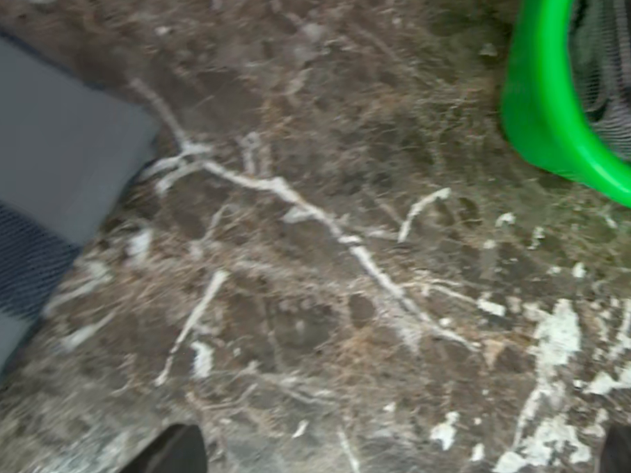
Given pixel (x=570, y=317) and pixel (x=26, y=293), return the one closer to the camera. pixel (x=26, y=293)
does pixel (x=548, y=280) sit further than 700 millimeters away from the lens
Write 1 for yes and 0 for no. 0
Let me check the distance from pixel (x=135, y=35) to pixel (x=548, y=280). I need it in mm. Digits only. 273
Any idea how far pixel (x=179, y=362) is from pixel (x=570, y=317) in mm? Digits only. 231
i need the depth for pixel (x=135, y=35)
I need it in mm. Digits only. 253
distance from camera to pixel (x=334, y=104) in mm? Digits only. 267
